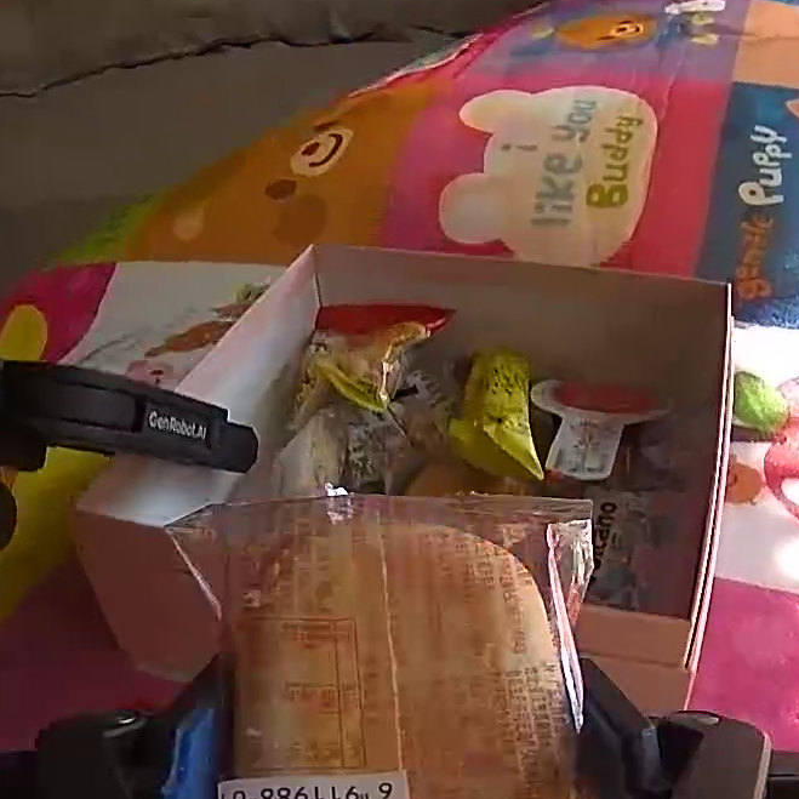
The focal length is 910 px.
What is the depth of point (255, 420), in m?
0.387
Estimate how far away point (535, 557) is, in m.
0.123
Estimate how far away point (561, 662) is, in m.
0.115
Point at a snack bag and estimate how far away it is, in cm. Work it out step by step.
Location: (397, 640)
Edges: (233, 714), (581, 708)
Span in pixels = √((581 - 233)² + (714 - 708)²) = 348 px
Real span ≈ 4.4 cm
Depth = focal length × real span / span in pixels = 910 × 4.4 / 348 = 11.5 cm
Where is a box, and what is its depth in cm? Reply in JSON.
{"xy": [585, 323], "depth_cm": 39.1}
